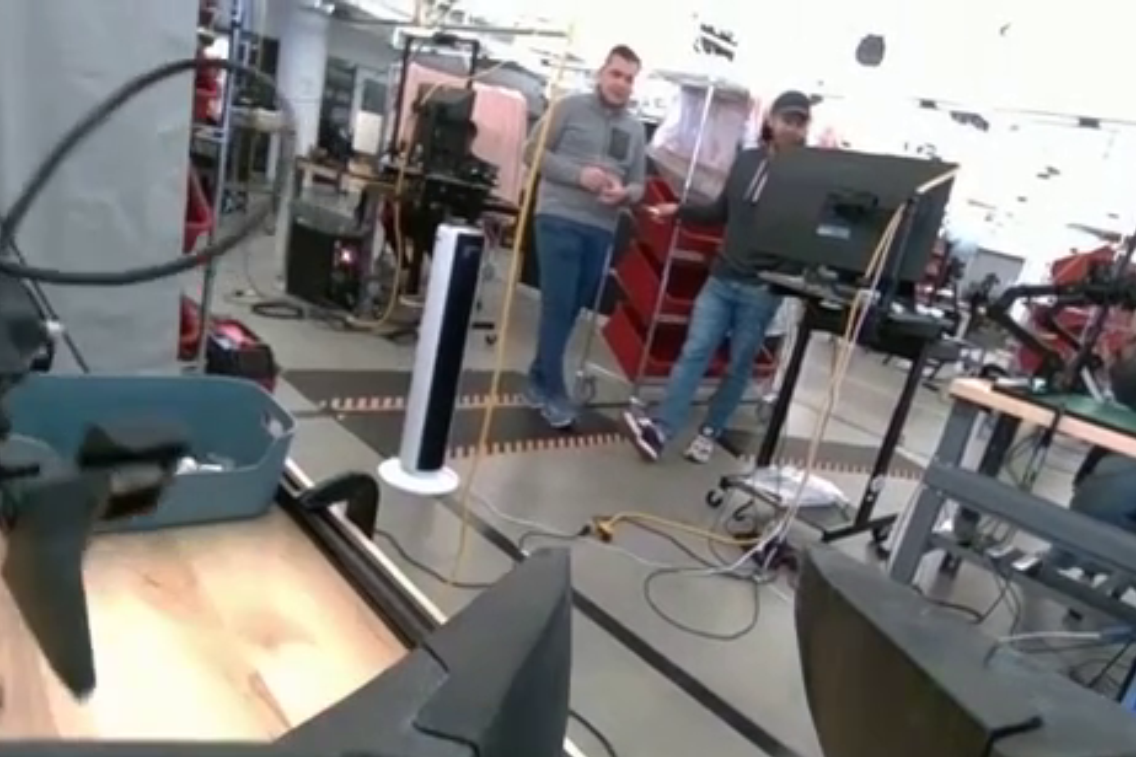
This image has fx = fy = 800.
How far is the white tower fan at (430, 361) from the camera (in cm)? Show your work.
Real size ≈ 95.8 cm
Edge pixels: (416, 495), (445, 221)
Apparent size = √((445 - 416)² + (495 - 221)²) = 276 px
Distance from the camera = focal length · real size / apparent size = 800 · 95.8 / 276 = 277.7 cm
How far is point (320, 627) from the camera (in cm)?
53.4
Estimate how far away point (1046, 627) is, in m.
2.822
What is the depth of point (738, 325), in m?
3.620
